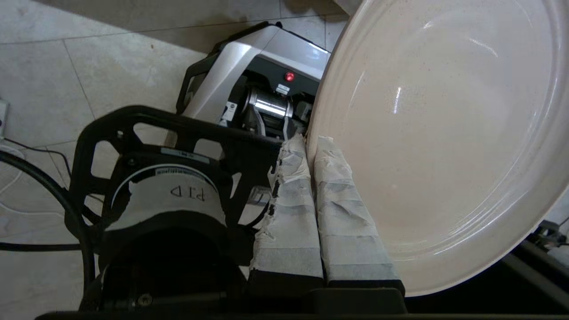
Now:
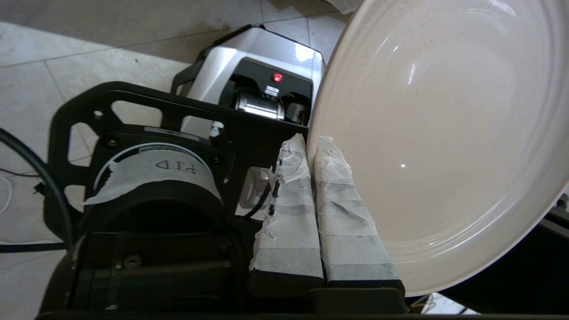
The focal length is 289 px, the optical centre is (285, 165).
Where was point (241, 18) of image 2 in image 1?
[258, 12]
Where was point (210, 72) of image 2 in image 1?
[224, 67]
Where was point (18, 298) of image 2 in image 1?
[24, 263]
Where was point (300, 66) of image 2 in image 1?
[312, 67]
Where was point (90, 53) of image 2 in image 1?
[107, 35]
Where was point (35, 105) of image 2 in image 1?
[51, 82]
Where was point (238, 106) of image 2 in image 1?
[248, 100]
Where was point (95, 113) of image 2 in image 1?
[118, 132]
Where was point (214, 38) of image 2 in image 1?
[230, 32]
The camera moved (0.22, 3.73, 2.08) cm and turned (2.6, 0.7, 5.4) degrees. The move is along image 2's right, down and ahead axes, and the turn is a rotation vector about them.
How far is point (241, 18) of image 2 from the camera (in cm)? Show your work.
Match in image 1: (258, 12)
Lens distortion: small
Corrected for the turn = (258, 12) rotated by (-2.6, -0.7, -5.4) degrees = (242, 31)
Disparity in y = 31 - 18 = 13 px
Pixels from centre = 31 - 165 = -134 px
Depth = (focal length * move down - pixels from centre * move ahead) / disparity = (289 * 3.73 - (-134) * 2.08) / 13 = (1077.97 - (-278.72)) / 13 = 1356.69 / 13 = 104.4 cm
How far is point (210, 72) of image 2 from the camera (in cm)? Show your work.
Match in image 1: (224, 67)
Lens distortion: small
Corrected for the turn = (224, 67) rotated by (-2.6, -0.7, -5.4) degrees = (213, 87)
Disparity in y = 87 - 72 = 15 px
Pixels from centre = 87 - 165 = -78 px
Depth = (focal length * move down - pixels from centre * move ahead) / disparity = (289 * 3.73 - (-78) * 2.08) / 15 = (1077.97 - (-162.24)) / 15 = 1240.21 / 15 = 82.7 cm
